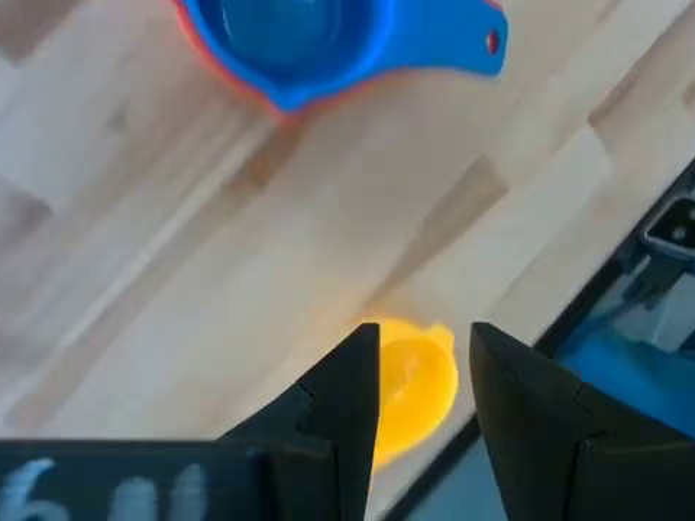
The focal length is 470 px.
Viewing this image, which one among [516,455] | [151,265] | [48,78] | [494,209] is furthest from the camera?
[494,209]

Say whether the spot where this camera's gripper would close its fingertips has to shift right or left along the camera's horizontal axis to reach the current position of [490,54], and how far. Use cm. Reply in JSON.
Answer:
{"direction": "right", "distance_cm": 4.5}

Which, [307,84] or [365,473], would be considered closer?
[365,473]

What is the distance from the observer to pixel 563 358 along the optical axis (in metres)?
0.334

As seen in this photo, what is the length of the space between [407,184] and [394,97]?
4.7 cm

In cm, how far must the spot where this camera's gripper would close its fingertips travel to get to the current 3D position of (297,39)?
15.9

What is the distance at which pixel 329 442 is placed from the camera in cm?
5.7

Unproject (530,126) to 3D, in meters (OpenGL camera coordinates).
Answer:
(0.112, 0.082, -0.277)

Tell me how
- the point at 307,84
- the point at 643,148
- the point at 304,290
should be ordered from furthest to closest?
the point at 643,148 > the point at 304,290 > the point at 307,84

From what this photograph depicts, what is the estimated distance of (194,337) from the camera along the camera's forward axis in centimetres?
25.3

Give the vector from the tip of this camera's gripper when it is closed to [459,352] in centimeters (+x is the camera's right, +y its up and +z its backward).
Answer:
(5.6, -4.2, -20.1)

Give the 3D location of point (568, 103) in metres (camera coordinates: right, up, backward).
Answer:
(0.138, 0.098, -0.281)

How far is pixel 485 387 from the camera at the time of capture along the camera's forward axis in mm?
91

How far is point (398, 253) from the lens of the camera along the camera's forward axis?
0.275 meters

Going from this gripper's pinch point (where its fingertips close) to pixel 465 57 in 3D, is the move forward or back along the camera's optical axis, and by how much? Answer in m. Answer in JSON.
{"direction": "forward", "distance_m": 0.092}

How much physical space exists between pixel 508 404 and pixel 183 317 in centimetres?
20.3

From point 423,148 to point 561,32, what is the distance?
0.362 feet

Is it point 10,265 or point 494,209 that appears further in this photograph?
point 494,209

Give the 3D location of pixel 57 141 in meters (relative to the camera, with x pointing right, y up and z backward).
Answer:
(-0.124, 0.051, -0.212)

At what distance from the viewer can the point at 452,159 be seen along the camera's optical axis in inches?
10.57

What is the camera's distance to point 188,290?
0.246 meters

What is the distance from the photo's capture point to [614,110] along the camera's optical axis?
11.52 inches

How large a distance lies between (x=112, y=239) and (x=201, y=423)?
0.366ft

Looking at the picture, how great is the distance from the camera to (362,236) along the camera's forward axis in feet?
0.870

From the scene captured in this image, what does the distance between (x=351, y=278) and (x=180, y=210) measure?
97 mm

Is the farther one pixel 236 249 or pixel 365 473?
pixel 236 249

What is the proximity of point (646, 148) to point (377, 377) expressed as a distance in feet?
1.039
